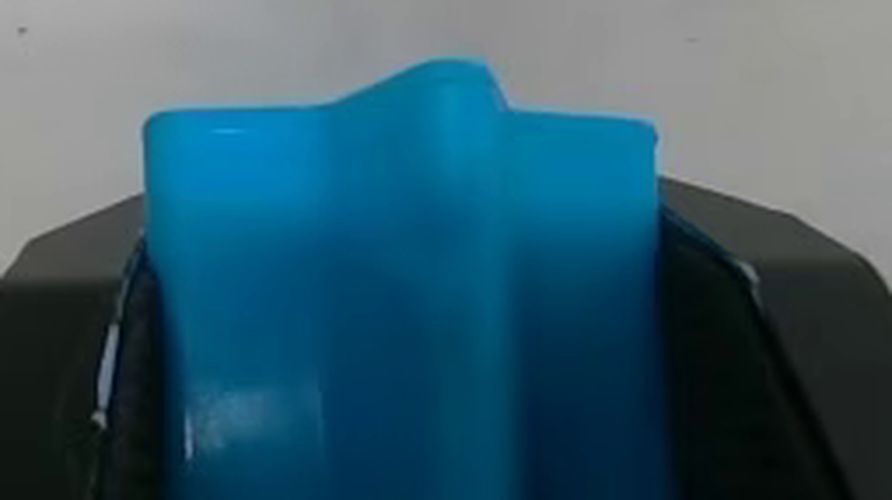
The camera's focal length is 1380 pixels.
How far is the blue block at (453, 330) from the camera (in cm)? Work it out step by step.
Actual size ≈ 2.9 cm
Endpoints: (168, 348), (657, 318)
Size in the image = √((657 − 168)² + (348 − 318)²) = 490 px
Depth = focal length × actual size / size in the image = 1380 × 2.9 / 490 = 8.2 cm
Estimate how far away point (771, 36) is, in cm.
10.8
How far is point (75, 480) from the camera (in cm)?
6.5
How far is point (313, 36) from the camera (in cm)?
10.7
